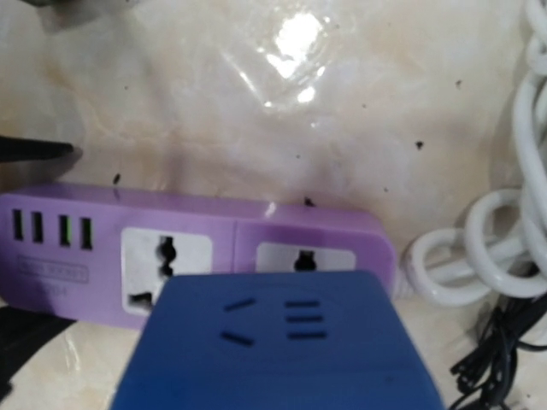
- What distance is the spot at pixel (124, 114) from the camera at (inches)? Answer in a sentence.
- The distance between the lens and the spot at pixel (124, 114) is 7.0 inches.
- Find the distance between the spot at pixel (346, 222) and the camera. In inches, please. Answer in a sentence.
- Seen from the camera, the spot at pixel (346, 222) lies at a depth of 6.1 inches.
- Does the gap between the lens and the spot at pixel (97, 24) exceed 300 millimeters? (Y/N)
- N
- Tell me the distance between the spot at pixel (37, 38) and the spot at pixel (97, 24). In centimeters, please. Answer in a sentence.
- The Euclidean distance from the spot at pixel (37, 38) to the spot at pixel (97, 24) measures 3.1 centimeters.
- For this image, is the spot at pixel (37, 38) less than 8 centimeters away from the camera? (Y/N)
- N
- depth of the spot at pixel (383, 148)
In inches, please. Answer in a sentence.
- From where the picture was taken, the spot at pixel (383, 148) is about 6.7 inches away.
